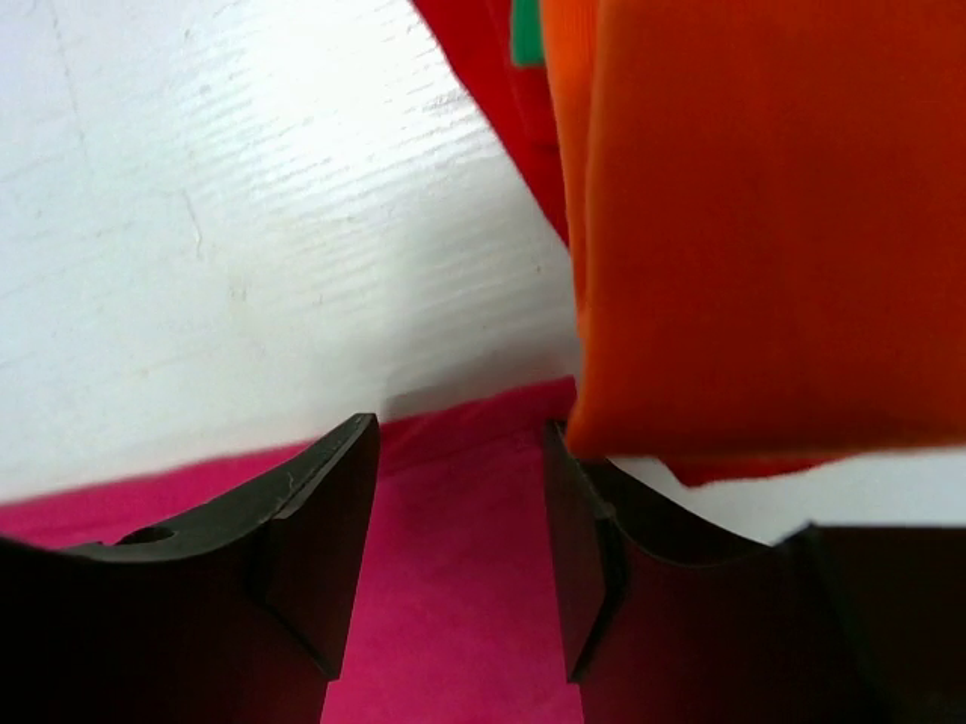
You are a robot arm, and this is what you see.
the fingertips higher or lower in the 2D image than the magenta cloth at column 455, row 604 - higher
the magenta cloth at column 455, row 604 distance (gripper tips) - 6 centimeters
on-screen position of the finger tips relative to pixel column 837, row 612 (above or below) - above
